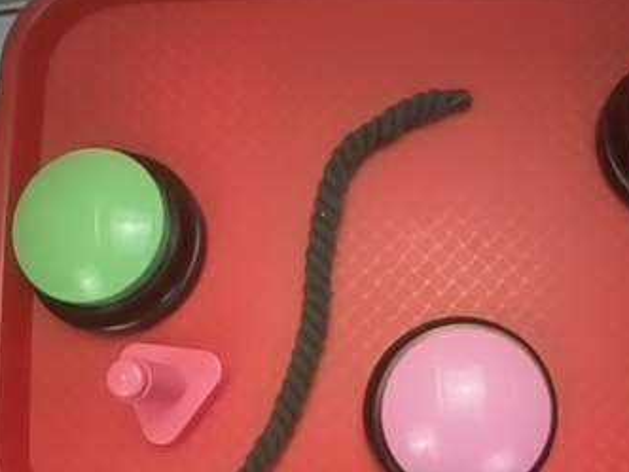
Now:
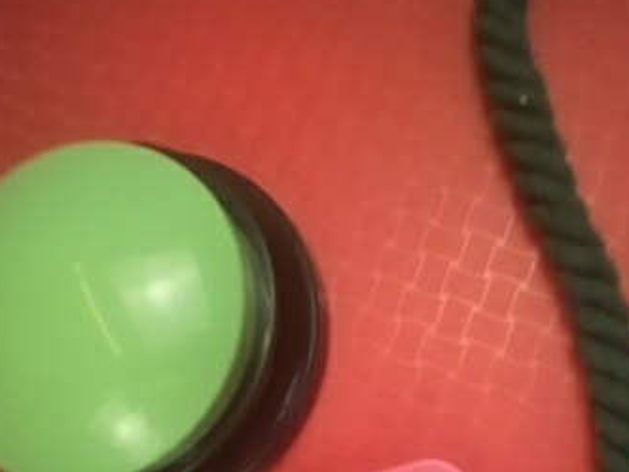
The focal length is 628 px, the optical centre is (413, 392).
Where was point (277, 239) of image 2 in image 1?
[187, 229]
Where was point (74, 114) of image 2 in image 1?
[127, 116]
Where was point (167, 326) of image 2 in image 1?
[121, 248]
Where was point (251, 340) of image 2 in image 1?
[154, 268]
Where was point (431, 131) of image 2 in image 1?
[287, 207]
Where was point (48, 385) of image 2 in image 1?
[62, 250]
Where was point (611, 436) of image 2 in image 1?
[290, 376]
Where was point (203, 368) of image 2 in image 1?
[128, 271]
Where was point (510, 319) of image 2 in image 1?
[279, 309]
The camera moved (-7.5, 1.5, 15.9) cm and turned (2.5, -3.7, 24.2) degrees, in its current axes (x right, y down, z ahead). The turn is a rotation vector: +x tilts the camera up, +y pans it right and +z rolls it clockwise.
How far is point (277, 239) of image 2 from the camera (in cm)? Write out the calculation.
Same point in image 1: (187, 229)
Lens distortion: small
Corrected for the turn = (187, 229) rotated by (-2.5, 3.7, -24.2) degrees = (193, 356)
Shift in y = 356 − 239 = 117 px
Pixels from centre = 356 − 392 = -36 px
Depth = (focal length × move down − pixels from centre × move ahead) ÷ shift = (628 × 1.5 − (-36) × 15.9) ÷ 117 = (942 − (-572.4)) ÷ 117 = 1514.4 ÷ 117 = 12.9 cm
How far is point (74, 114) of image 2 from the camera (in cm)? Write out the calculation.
Same point in image 1: (127, 116)
Lens distortion: too large to triangulate
Estimated depth ≈ 16.1 cm
